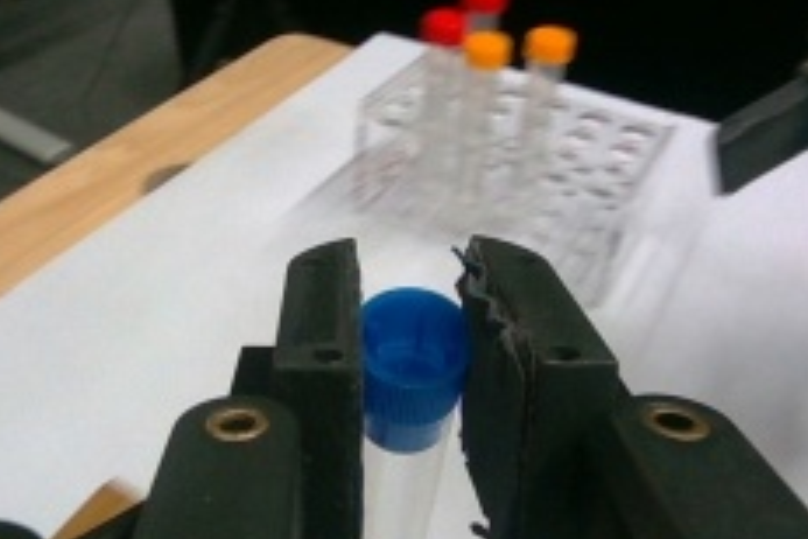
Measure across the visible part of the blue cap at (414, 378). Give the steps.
Physical size ≈ 2.1 cm
Endpoints: (414, 288), (414, 449)
Apparent size = 449 − 288 = 161 px
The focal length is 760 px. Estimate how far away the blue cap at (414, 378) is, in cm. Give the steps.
Depth = focal length × physical size / apparent size = 760 × 2.1 / 161 = 9.9 cm
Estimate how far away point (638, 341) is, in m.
0.386
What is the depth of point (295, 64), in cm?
65.7
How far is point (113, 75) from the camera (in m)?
1.933
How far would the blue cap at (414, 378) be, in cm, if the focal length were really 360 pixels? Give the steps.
Depth = focal length × physical size / apparent size = 360 × 2.1 / 161 = 4.7 cm
